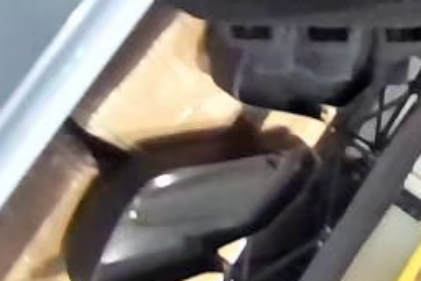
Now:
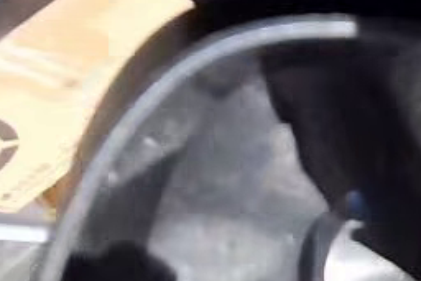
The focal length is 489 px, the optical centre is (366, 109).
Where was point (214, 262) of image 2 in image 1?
out of view
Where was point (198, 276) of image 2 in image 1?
out of view
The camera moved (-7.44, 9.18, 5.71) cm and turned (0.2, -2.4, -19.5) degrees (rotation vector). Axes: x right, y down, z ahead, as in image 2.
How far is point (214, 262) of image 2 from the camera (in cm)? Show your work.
In image 1: out of view, so can't triangulate
Depth ≈ 12.6 cm
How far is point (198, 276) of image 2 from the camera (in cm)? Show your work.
In image 1: out of view, so can't triangulate
Depth ≈ 12.5 cm
